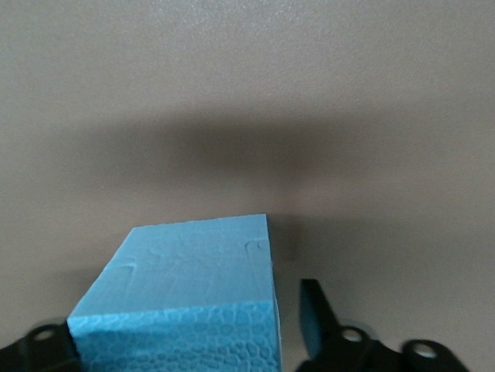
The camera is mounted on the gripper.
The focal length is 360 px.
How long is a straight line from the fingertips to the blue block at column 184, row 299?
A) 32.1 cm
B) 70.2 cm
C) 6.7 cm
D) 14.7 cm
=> C
